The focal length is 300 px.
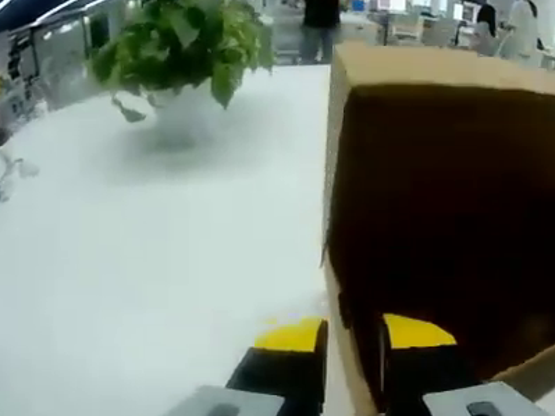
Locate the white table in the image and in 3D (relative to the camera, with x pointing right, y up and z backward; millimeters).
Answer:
(107, 260), at (-245, -75, -361)

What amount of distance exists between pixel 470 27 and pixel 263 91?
3.37 m

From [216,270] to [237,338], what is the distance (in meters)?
0.09

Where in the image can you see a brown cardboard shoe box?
[483,203]

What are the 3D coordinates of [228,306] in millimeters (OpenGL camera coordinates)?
(-55, -103, -298)

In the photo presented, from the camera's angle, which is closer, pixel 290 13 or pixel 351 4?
pixel 290 13

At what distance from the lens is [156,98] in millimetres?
468

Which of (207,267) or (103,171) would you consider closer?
(207,267)

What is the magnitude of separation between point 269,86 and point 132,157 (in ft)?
1.48

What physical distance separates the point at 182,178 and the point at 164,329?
274 millimetres

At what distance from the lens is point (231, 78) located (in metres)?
0.46

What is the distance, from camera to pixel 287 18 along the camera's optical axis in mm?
2720

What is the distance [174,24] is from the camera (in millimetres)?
370

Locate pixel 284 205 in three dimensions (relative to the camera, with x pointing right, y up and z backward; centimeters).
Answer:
(1.0, 0.4, -41.0)

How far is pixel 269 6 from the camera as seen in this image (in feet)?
14.10

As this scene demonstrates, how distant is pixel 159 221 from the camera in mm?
411

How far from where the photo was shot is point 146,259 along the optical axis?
1.177ft

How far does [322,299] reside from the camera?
0.953 feet

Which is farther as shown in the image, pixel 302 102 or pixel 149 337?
pixel 302 102
